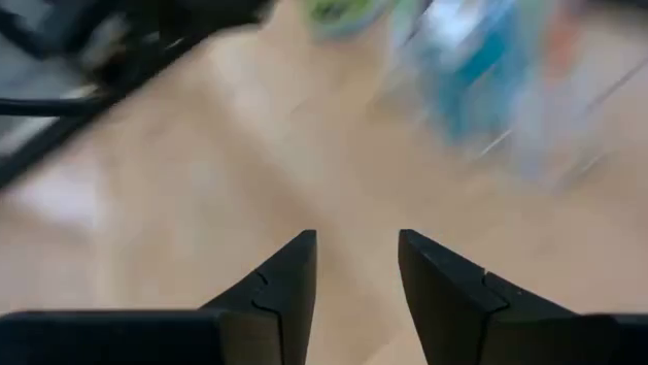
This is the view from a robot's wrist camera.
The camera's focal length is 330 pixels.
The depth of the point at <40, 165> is 53.2 centimetres.
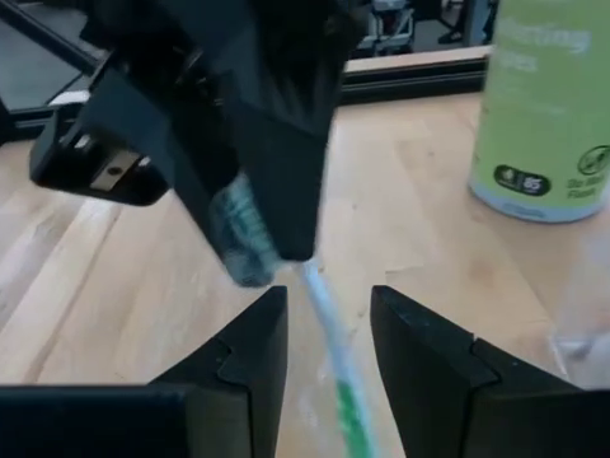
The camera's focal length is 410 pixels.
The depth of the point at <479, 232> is 32.9 centimetres.
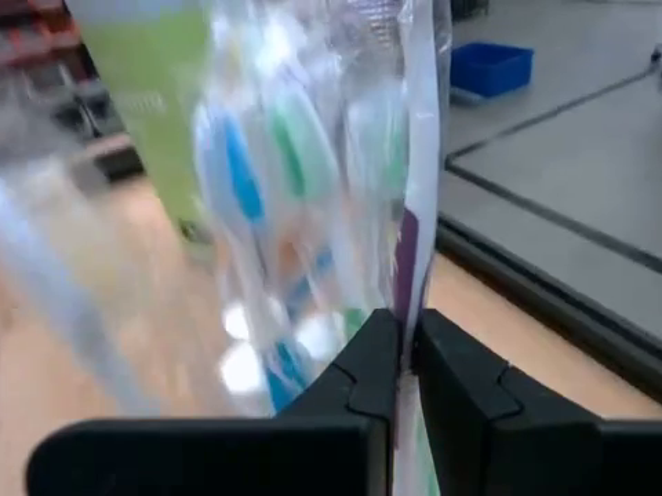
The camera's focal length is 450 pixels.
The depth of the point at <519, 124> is 243.9 centimetres.
